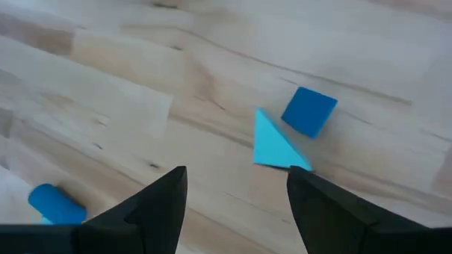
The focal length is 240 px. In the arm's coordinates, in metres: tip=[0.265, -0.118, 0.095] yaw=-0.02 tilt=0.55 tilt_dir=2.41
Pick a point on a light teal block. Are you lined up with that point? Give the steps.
Light teal block: pixel (275, 152)
Where the gripper would land: (274, 159)
Gap right in the picture: about 0.001 m
Gap up in the picture: about 0.006 m
Picture right, in the arm's axes = (cos(yaw), sin(yaw)) = (cos(-0.02), sin(-0.02)) = (1.000, -0.020)
Picture up, in the arm's axes = (-sin(yaw), cos(yaw)) = (0.020, 1.000)
Move = gap right * picture right + gap up * picture up = 0.001 * (1.000, -0.020) + 0.006 * (0.020, 1.000) = (0.001, 0.006) m
New position = tip + move = (0.265, -0.118) + (0.001, 0.006) = (0.266, -0.112) m
Length of the move = sqrt(0.001^2 + 0.006^2) = 0.006 m
Lined up (within 0.02 m)? 0.006 < 0.02, so yes
